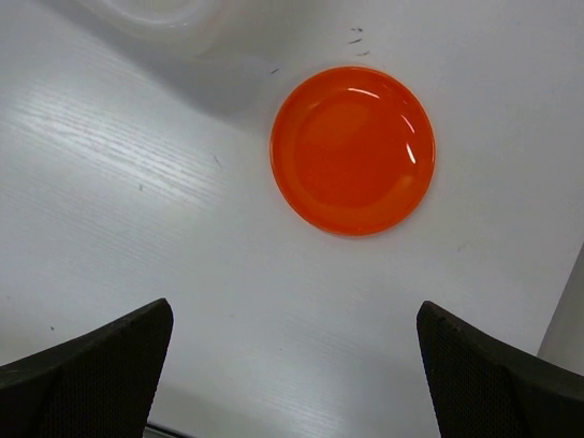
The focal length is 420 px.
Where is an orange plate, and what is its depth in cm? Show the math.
Pixel: (351, 149)
Edges: (352, 67), (352, 235)
Size in pixels = 235 − 67 = 168 px
True size ≈ 15.0 cm
Depth = focal length × true size / size in pixels = 420 × 15.0 / 168 = 37.5 cm
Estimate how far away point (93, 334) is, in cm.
10.9
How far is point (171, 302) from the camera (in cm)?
38.1
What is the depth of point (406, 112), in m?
0.384
